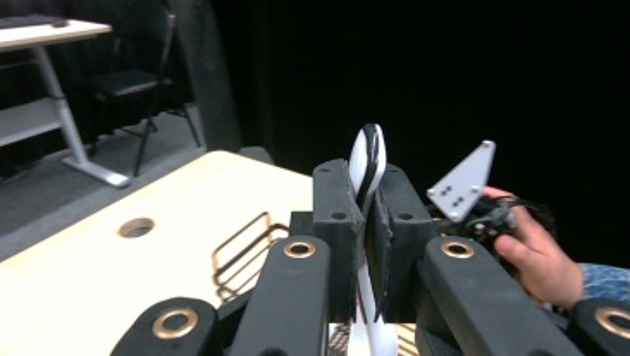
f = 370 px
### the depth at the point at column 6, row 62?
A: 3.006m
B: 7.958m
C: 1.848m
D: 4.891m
C: 1.848m

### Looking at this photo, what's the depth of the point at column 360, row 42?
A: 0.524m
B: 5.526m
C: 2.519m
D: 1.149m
D: 1.149m

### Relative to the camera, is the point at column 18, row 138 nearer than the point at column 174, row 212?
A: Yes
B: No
B: No

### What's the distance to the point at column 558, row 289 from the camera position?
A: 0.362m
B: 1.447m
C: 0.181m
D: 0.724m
A: 0.362m

